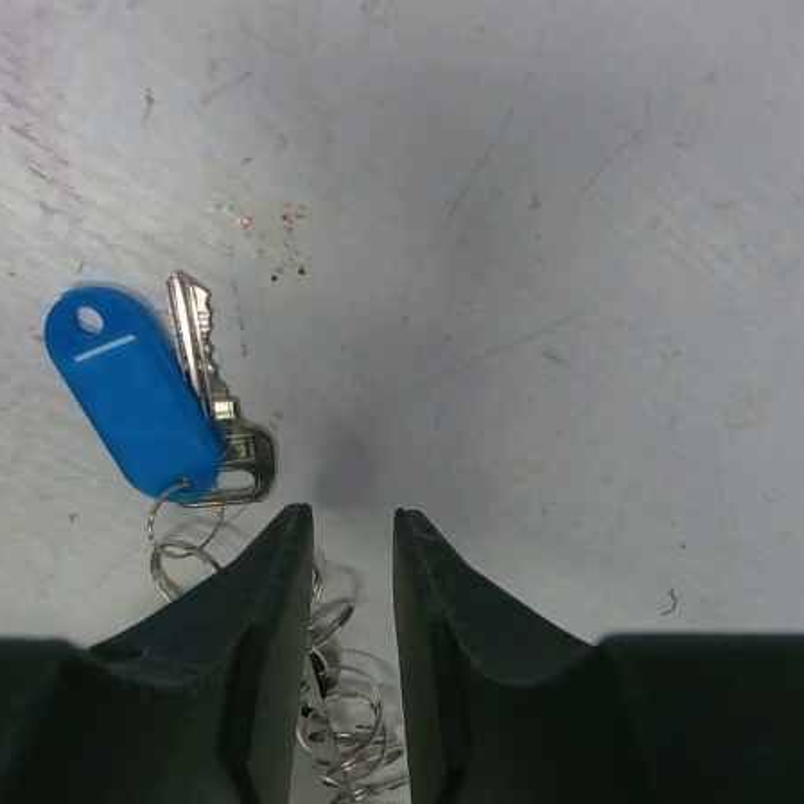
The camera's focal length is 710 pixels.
Operator: In a left-right mirrored copy of the photo, which side of the blue tag at column 108, row 345 is the key at column 248, row 453 on, left or right?
Robot: left
Operator: Which way does the blue tag at column 108, row 345 slide in the picture if it's pulled away from the key at column 248, row 453, right or left?
Robot: left
